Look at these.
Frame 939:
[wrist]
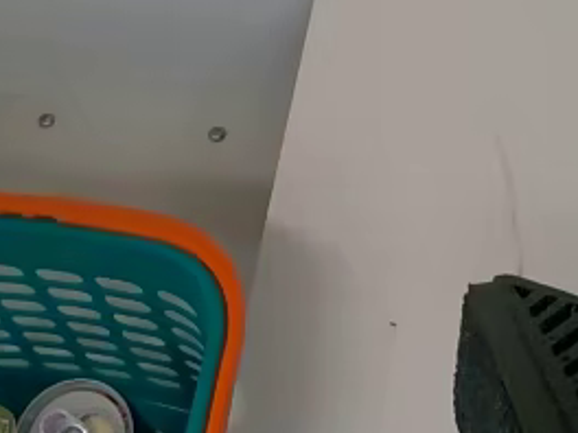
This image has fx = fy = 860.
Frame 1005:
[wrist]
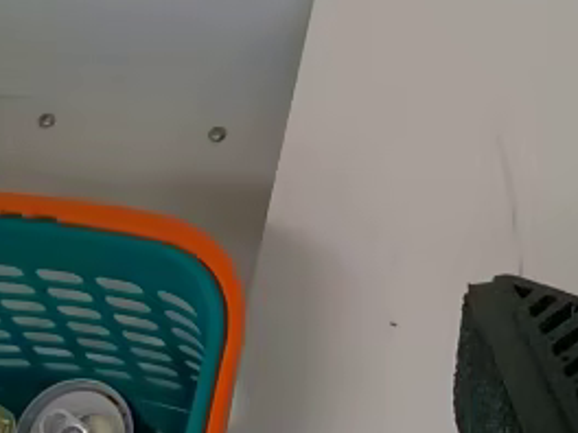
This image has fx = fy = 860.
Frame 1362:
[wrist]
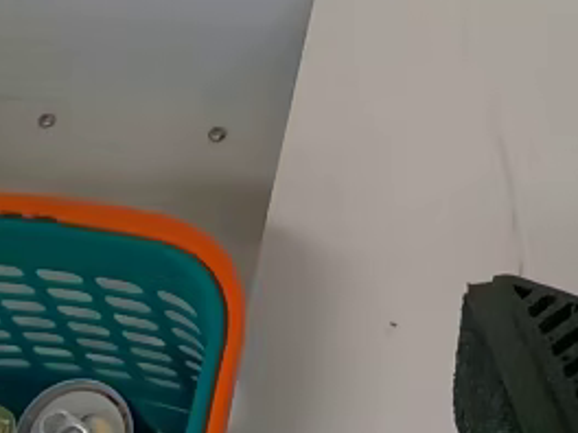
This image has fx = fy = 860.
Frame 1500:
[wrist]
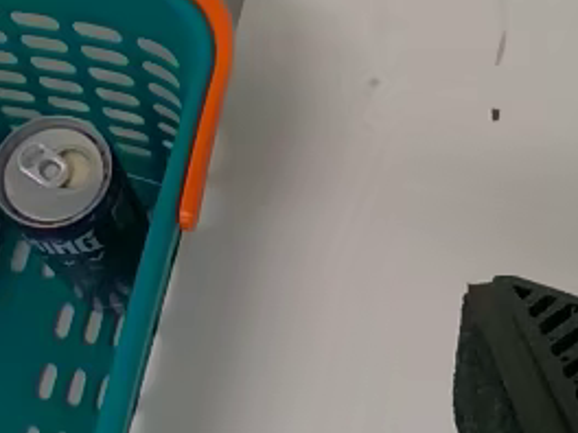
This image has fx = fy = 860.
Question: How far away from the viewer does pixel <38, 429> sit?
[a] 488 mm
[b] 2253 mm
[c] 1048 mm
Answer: a

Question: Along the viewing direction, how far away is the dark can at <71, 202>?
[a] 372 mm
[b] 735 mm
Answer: a

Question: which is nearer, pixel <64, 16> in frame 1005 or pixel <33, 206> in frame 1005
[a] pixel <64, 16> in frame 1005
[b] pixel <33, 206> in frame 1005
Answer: b

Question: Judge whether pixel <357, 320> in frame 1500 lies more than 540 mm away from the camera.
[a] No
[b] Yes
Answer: a

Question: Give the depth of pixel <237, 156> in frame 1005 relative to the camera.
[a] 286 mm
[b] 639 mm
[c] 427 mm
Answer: b

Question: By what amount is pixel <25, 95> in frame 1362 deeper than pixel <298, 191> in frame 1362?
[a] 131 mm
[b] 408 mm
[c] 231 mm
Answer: c

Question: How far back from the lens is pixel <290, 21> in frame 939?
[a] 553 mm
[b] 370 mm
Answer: a

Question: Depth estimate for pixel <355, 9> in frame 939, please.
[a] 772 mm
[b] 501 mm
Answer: b

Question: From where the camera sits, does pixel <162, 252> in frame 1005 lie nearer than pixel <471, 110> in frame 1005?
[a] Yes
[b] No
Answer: a

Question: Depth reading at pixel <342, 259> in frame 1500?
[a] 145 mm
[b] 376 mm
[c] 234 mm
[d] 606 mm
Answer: b

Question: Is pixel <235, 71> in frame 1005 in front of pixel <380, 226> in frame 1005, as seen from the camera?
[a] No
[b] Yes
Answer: a

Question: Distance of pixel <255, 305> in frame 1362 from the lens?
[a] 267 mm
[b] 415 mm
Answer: b

